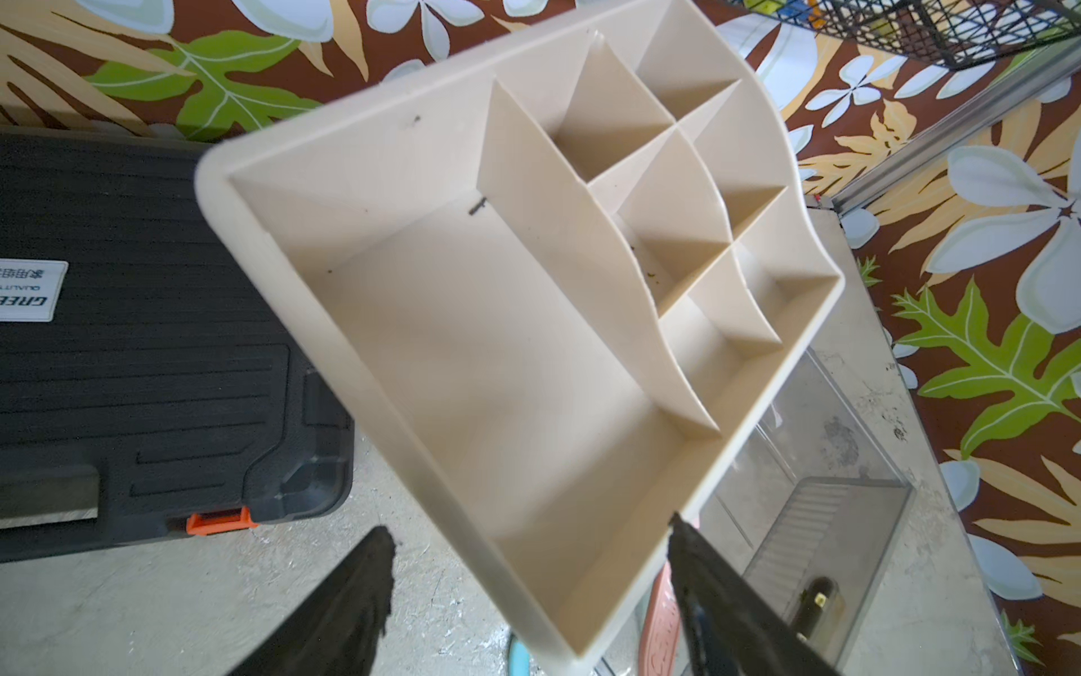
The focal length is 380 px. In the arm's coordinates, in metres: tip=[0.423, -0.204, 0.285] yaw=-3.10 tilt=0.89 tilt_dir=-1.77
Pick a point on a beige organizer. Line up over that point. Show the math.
Beige organizer: pixel (468, 351)
Where the gripper would land: (506, 533)
Error right in the image ≈ -0.017 m
Error up in the image ≈ 0.060 m
Image right, in the arm's axes = (cos(yaw), sin(yaw)) = (cos(-3.10), sin(-3.10)) = (-0.999, -0.042)
Image up, in the arm's axes = (-sin(yaw), cos(yaw)) = (0.042, -0.999)
Move = error right × image right + error up × image up = -0.017 × (-0.999, -0.042) + 0.060 × (0.042, -0.999) = (0.020, -0.059) m
Goal = tip + move = (0.423, -0.204) + (0.020, -0.059) = (0.443, -0.263) m
Length of the move = √(0.020² + (-0.059)²) = 0.062 m
Lined up already (within 0.02 m)? 0.062 ≥ 0.02, so no
